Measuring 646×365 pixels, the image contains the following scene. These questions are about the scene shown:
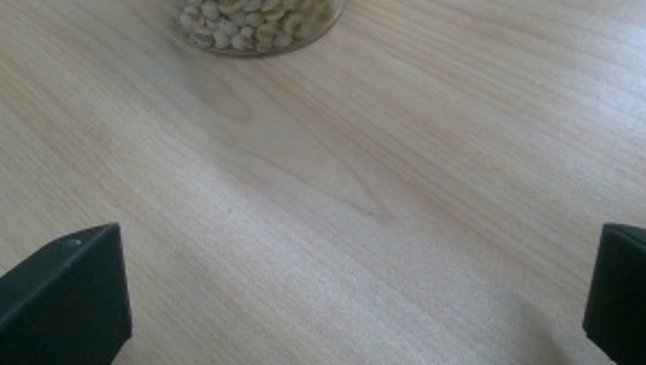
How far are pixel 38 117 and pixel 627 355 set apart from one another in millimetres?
173

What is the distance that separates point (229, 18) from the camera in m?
0.161

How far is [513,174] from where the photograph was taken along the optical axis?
5.71 inches

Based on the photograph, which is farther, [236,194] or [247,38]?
[247,38]

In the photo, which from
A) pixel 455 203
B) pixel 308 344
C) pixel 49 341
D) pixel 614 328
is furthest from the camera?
pixel 455 203

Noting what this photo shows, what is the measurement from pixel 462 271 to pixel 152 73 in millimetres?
122

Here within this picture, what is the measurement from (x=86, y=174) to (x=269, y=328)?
7.5cm

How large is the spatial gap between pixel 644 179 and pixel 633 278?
0.079 m

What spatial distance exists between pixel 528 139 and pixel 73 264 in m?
0.134

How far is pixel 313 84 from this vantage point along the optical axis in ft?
0.545

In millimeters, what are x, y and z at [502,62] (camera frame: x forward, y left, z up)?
(173, -64, 42)

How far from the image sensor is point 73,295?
71mm

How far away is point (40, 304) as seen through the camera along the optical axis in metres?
0.063

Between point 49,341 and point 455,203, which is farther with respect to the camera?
point 455,203

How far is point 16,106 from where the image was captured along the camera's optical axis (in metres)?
0.159

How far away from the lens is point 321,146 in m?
0.151

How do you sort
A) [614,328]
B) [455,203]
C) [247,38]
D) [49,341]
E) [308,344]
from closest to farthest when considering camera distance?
1. [49,341]
2. [614,328]
3. [308,344]
4. [455,203]
5. [247,38]

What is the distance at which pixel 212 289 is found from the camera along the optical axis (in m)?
0.123

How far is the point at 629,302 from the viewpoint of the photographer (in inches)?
3.22

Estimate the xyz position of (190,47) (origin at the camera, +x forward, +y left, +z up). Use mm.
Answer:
(175, 48, 49)

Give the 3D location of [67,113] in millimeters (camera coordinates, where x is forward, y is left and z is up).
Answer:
(158, 85, 23)

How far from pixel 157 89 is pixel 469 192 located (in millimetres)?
108

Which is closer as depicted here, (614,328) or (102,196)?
(614,328)
